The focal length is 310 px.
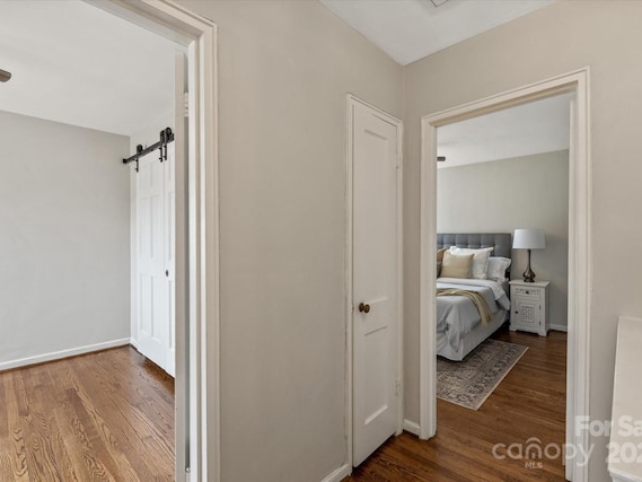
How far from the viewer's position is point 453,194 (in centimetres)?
540

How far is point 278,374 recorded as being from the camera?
1410 millimetres

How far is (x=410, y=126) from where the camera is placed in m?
2.12

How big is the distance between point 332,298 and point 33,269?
3.53m

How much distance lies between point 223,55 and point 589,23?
5.63 ft

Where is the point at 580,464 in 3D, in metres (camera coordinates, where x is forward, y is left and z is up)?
(1.47, -1.27, -1.09)

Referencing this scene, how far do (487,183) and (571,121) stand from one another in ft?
12.1

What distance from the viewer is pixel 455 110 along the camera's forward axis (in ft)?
6.25

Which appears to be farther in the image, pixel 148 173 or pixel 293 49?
pixel 148 173

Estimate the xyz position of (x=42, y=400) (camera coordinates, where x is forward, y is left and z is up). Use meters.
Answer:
(2.63, 2.30, -1.32)

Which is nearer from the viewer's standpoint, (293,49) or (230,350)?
(230,350)

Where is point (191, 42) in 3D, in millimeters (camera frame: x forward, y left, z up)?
(1191, 491, 755)

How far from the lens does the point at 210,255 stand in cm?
118

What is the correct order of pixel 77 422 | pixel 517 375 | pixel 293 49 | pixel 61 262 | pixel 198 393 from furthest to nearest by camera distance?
pixel 61 262 > pixel 517 375 > pixel 77 422 > pixel 293 49 > pixel 198 393

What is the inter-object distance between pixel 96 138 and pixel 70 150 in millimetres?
298

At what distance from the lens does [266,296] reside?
1.37m

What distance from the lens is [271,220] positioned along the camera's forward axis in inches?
54.7

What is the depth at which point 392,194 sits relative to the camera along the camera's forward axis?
205cm

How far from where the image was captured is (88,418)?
2353 millimetres

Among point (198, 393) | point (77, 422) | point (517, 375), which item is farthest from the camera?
point (517, 375)

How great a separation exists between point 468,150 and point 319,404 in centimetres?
415

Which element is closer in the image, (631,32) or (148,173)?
(631,32)

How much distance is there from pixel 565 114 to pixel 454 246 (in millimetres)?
2578
